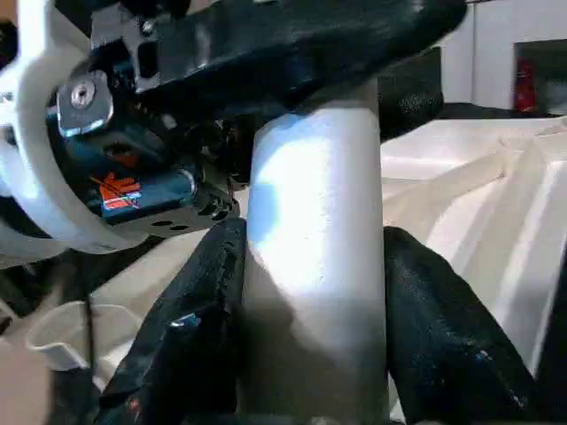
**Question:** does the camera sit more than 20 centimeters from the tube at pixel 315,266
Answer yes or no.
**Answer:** No.

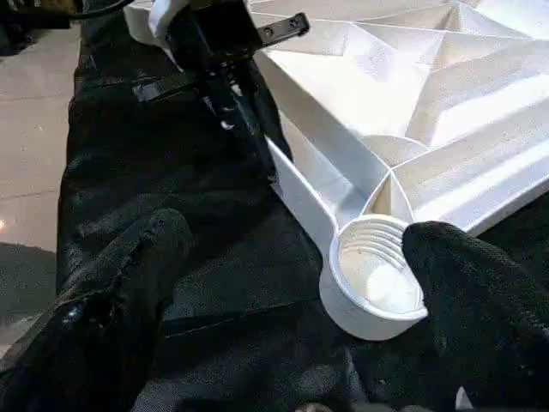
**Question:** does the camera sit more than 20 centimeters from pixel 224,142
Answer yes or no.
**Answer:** Yes.

